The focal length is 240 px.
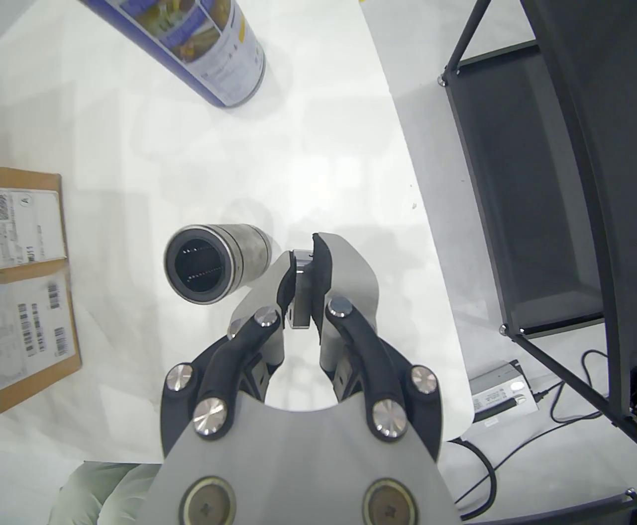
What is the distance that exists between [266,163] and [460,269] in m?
0.75

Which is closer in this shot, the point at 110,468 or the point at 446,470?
the point at 110,468

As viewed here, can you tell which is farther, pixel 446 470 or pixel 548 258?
pixel 446 470

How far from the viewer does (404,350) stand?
0.651ft

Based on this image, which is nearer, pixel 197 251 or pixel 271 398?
pixel 197 251

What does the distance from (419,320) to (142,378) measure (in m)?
0.30

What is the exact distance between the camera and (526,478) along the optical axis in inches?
28.09

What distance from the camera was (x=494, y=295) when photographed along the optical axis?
2.350 ft

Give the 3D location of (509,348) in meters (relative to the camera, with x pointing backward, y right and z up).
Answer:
(-0.719, 0.634, -0.307)

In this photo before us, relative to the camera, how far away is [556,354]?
68.8cm

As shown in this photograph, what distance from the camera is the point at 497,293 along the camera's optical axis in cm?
70.8

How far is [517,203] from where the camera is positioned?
0.61 meters

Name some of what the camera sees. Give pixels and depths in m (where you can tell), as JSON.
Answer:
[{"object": "Cylinder", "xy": [218, 260]}, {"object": "Block", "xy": [300, 308], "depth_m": 0.123}]

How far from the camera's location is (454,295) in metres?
0.74

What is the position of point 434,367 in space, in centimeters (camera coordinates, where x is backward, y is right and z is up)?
(-19.6, 10.4, -9.7)

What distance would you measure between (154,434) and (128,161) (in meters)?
0.31

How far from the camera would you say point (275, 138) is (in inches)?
7.76

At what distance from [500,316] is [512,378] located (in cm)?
18.2
